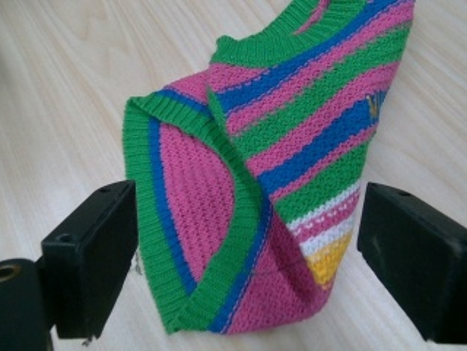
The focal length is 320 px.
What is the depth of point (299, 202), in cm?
15.5
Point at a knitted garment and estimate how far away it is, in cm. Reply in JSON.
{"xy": [245, 139], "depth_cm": 18.1}
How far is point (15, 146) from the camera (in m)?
0.217
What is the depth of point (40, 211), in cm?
19.9
